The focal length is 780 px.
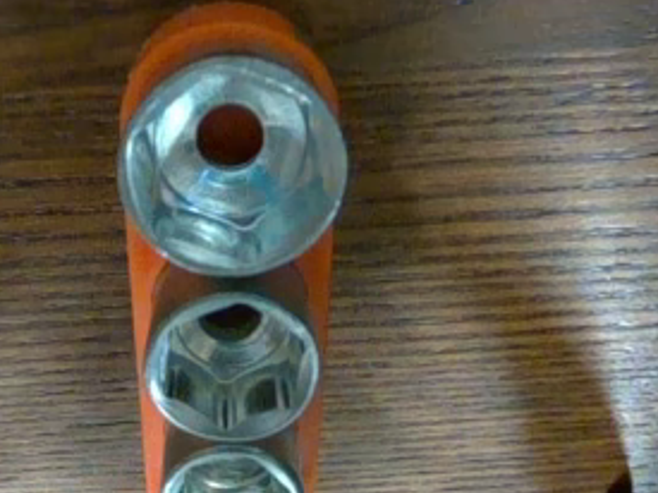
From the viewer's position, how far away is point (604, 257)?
0.278 feet

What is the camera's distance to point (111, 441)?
8.8 cm

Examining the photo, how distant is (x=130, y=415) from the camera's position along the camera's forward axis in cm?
8.7

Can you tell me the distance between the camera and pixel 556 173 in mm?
80

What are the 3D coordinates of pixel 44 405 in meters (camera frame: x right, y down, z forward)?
(-0.033, 0.018, 0.085)

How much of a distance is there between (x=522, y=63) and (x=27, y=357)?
0.059 metres

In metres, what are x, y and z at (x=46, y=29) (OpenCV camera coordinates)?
(-0.026, -0.020, 0.069)

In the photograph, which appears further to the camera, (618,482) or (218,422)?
(618,482)

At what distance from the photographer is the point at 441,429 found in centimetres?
9.2

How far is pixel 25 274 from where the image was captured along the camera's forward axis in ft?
0.257

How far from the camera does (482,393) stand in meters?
0.091

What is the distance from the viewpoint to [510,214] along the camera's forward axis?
82mm

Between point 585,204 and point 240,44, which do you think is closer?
point 240,44

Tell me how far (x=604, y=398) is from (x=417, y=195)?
34mm

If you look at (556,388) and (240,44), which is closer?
(240,44)

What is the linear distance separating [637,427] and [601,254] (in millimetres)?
24

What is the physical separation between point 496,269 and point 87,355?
1.77 inches

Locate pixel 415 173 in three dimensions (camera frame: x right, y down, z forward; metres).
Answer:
(0.008, -0.007, 0.079)

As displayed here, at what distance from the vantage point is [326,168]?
0.056 metres

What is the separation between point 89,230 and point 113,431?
0.084 ft

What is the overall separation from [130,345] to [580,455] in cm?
5.5
